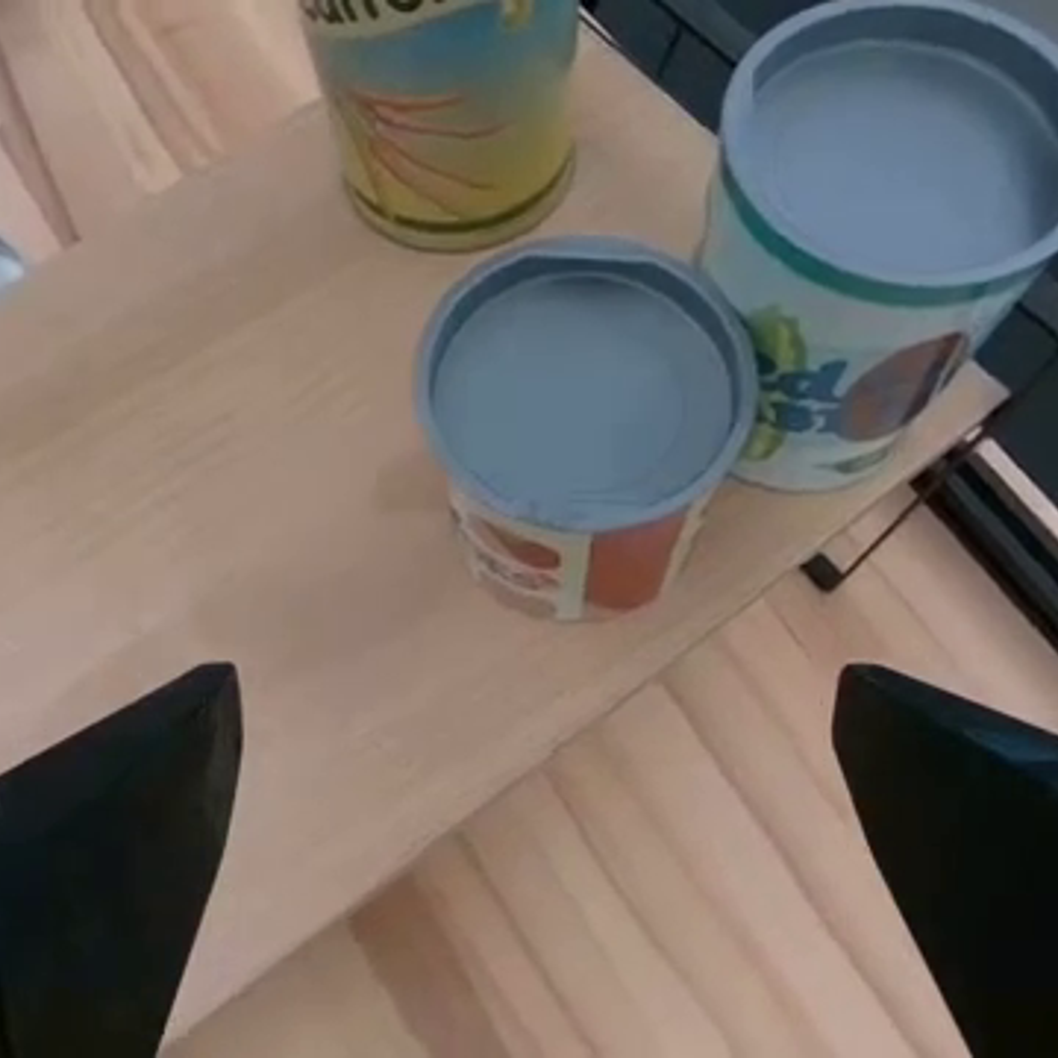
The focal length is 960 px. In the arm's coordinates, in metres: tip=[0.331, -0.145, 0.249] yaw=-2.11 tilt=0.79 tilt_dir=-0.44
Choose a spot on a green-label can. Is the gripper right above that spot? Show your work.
Green-label can: pixel (442, 69)
Going straight down, the gripper lands at: (558, 884)
Error right in the picture: about -0.019 m
Error up in the picture: about 0.154 m
Picture right, in the arm's axes = (cos(yaw), sin(yaw)) = (cos(-2.11), sin(-2.11)) = (-0.513, -0.858)
Picture up, in the arm's axes = (-sin(yaw), cos(yaw)) = (0.858, -0.513)
Move = error right * picture right + error up * picture up = -0.019 * (-0.513, -0.858) + 0.154 * (0.858, -0.513) = (0.142, -0.063) m
Target = tip + move = (0.331, -0.145) + (0.142, -0.063) = (0.473, -0.208) m
Length of the move = sqrt(0.142^2 + (-0.063)^2) = 0.155 m
Lined up (within 0.02 m)? 0.155 >= 0.02, so no
